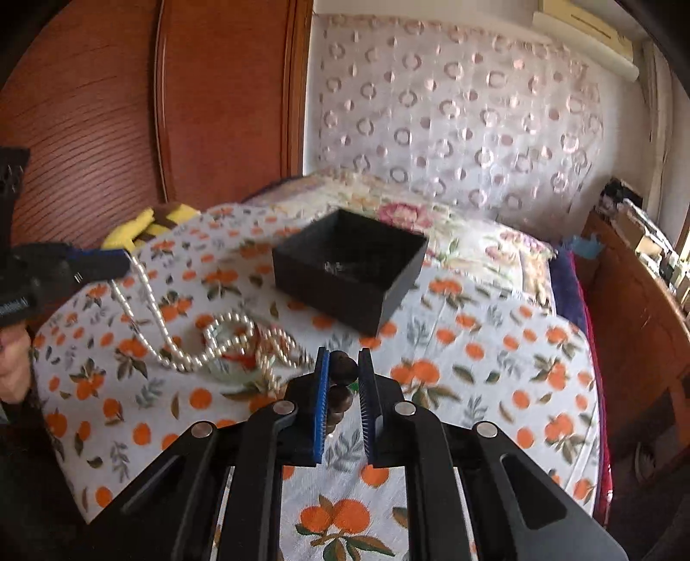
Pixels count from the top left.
Prompt: Under 50 cm from the camera, point (130,282)?
Response: Yes.

Prompt: Order point (514,233) and point (143,323) by distance to the camera: which is closest? Reply in plain English.
Response: The nearer one is point (143,323).

Prompt: between point (509,200) and point (393,336) which is further from camera
Reply in plain English.
Response: Farther: point (509,200)

Prompt: For the log: distance between point (393,336) and point (509,200)? Reply in plain English.
Response: Looks like 202.4 cm.

Prompt: I'd like the distance from the camera to point (421,136). Reply in plain English.
Response: That's 173.4 cm.

